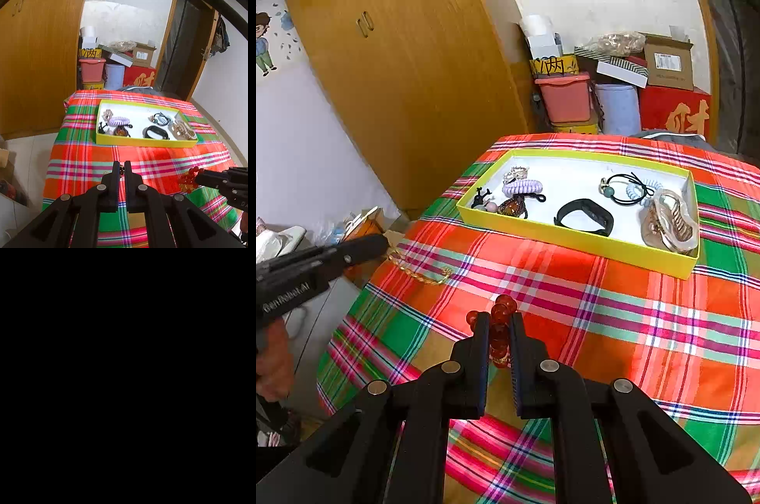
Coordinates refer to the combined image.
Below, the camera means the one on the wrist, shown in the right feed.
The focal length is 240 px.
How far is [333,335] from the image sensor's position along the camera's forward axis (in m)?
0.24

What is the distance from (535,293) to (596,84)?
0.99 meters

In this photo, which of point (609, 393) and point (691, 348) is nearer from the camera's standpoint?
point (609, 393)

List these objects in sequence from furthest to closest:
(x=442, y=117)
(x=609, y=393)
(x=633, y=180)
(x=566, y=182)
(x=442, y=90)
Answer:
(x=442, y=117) → (x=442, y=90) → (x=566, y=182) → (x=633, y=180) → (x=609, y=393)

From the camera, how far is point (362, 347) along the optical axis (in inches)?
8.87

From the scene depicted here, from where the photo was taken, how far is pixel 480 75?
598mm

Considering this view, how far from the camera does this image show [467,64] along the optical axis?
57.0 centimetres

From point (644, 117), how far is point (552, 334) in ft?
3.62

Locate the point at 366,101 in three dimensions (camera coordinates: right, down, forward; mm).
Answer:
(-566, -625, 700)

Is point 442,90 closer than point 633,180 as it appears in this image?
No

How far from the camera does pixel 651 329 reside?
16.4cm

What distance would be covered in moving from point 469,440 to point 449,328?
4.31 inches

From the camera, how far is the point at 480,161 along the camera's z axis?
1.461 ft

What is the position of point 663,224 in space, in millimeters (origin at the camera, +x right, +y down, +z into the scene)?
(143, -26, 184)

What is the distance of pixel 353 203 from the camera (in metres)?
0.97

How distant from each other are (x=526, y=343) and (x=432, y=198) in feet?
3.71

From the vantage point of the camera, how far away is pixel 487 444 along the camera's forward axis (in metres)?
0.14
